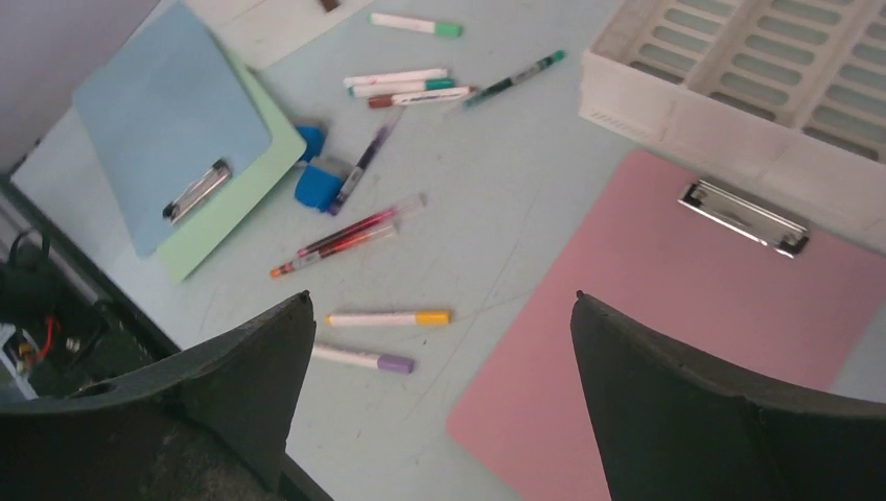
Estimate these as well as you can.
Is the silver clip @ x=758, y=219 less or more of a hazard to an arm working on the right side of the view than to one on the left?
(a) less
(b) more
b
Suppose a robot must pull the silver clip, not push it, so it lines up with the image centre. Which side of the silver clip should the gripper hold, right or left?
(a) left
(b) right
a
